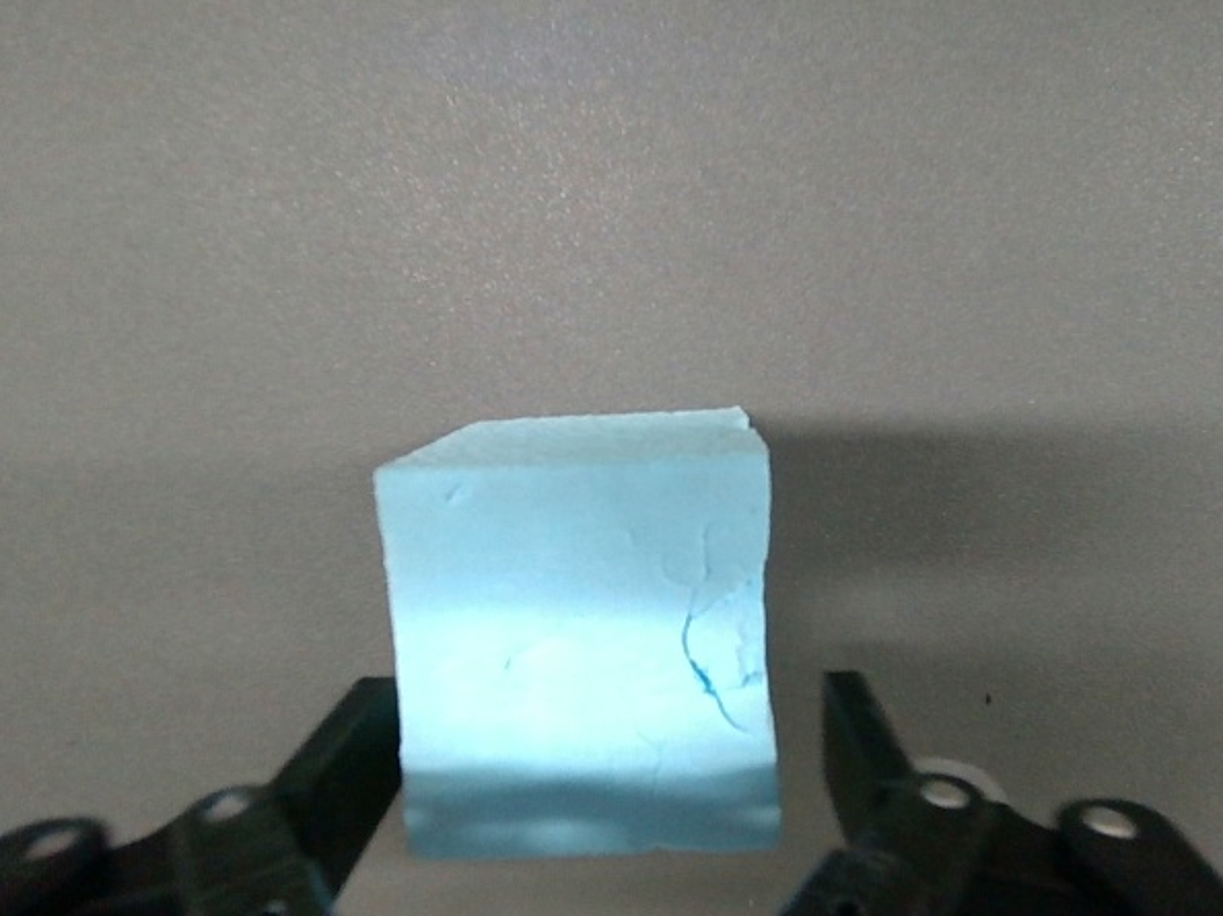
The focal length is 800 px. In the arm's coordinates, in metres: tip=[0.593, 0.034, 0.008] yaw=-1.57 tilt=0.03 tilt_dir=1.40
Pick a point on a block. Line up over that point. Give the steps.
Block: at (577, 628)
Where the gripper would land: (615, 732)
Error right in the image ≈ 0.000 m
Error up in the image ≈ 0.039 m
Image right, in the arm's axes = (cos(yaw), sin(yaw)) = (cos(-1.57), sin(-1.57)) = (0.001, -1.000)
Image up, in the arm's axes = (-sin(yaw), cos(yaw)) = (1.000, 0.001)
Move = error right × image right + error up × image up = 0.000 × (0.001, -1.000) + 0.039 × (1.000, 0.001) = (0.039, 0.000) m
Goal = tip + move = (0.593, 0.034) + (0.039, 0.000) = (0.632, 0.034) m
Length of the move = √(0.039² + 0.000²) = 0.039 m
Already lined up (within 0.02 m)? 0.039 ≥ 0.02, so no
